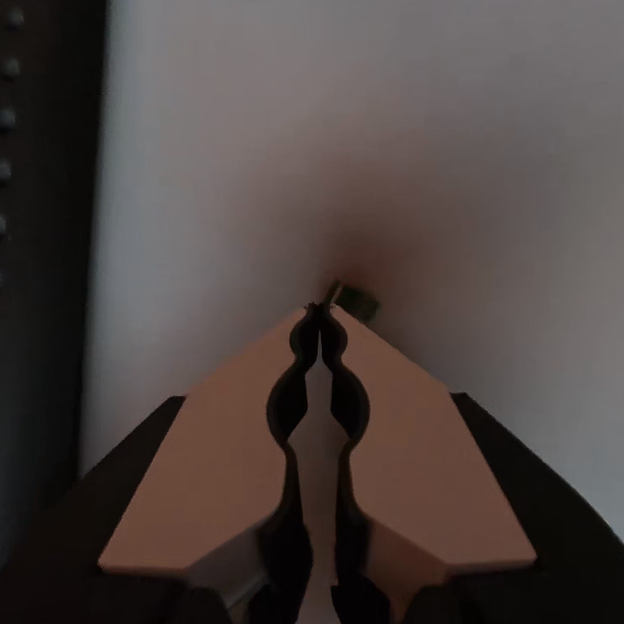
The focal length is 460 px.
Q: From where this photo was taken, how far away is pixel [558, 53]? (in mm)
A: 147 mm
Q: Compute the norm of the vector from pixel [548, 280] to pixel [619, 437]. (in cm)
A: 5 cm
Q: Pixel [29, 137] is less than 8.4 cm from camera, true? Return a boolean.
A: false
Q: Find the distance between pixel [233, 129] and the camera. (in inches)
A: 7 in
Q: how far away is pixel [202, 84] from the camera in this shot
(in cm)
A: 19 cm
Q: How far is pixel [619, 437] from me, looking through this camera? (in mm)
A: 122 mm
